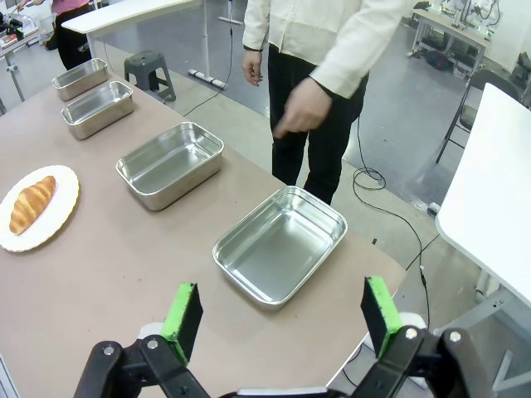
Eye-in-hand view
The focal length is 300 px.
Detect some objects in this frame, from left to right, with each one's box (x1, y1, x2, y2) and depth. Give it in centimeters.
1. white plate: [0, 165, 79, 252]; 50.1 cm
2. croissant: [9, 176, 56, 235]; 45.9 cm
3. silver metal tray: [51, 58, 108, 101]; 75.8 cm
4. silver metal tray: [61, 81, 134, 139]; 68.7 cm
5. white table: [62, 0, 201, 57]; 120.0 cm
6. silver metal tray: [116, 122, 224, 211]; 57.0 cm
7. gray plastic stool: [124, 51, 176, 101]; 188.5 cm
8. silver metal tray: [212, 187, 348, 308]; 46.3 cm
9. white table: [412, 9, 491, 74]; 318.8 cm
10. white table: [436, 84, 531, 391]; 55.3 cm
11. black folding chair: [436, 69, 519, 163]; 173.5 cm

